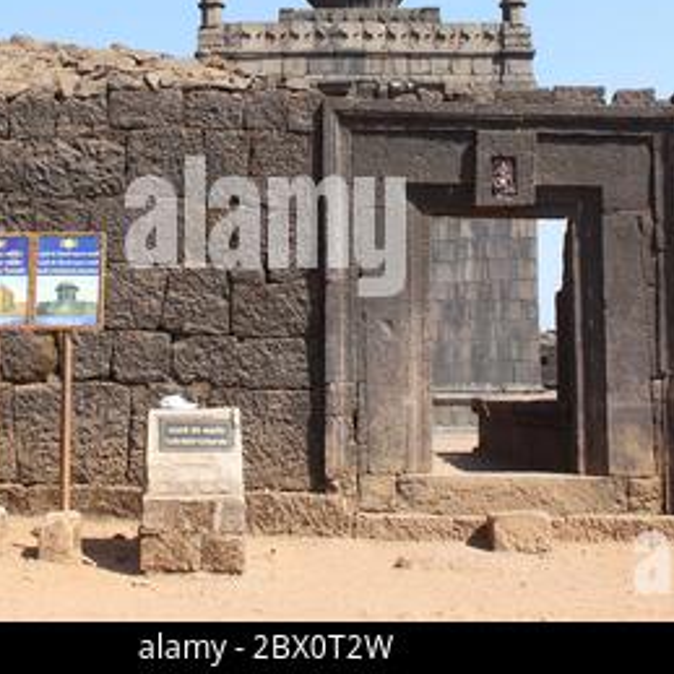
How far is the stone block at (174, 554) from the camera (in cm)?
666.4
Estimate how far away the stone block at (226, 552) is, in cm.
669.5
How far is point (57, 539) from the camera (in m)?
6.852
